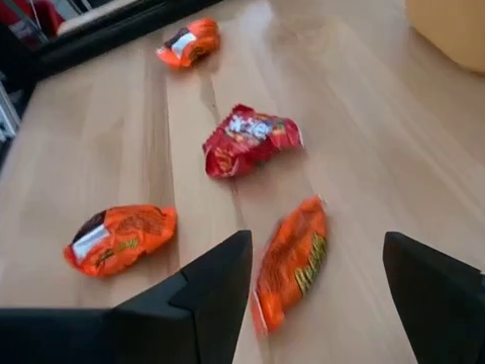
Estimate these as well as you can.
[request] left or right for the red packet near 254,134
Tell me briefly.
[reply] My answer: left.
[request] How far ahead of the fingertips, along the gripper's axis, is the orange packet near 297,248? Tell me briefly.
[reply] Still 56 millimeters.
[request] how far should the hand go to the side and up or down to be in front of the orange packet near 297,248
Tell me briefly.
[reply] Just 6 millimeters left and 37 millimeters down.
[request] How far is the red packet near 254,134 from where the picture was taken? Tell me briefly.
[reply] 223 millimeters.
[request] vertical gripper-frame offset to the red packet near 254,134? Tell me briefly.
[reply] Go 9 millimeters up.
